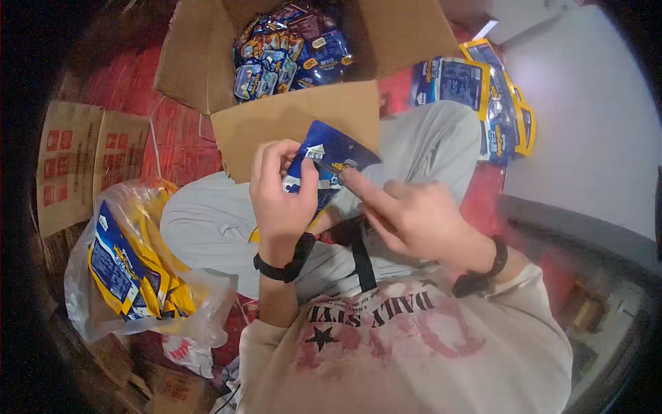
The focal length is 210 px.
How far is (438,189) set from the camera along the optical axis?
218mm

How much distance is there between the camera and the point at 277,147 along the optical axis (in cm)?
23.0

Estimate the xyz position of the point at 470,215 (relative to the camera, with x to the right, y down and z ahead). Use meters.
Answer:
(0.443, 0.007, 0.692)

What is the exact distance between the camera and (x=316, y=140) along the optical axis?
0.264m

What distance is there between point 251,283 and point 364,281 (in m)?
0.225

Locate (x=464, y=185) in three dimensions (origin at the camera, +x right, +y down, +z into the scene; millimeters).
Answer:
(237, -59, 394)

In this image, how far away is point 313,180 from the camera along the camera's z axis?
25.5 cm

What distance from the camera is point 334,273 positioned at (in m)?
0.449

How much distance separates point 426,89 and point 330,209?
17.70 inches

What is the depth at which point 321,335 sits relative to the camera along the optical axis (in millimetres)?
266

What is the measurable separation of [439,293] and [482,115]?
19.49 inches

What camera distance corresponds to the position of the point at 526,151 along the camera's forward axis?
0.489m

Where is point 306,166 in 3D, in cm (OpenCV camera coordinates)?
(-5.4, -5.9, 25.3)

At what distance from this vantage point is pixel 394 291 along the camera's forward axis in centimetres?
33.0

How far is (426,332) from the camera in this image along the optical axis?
23.6 centimetres
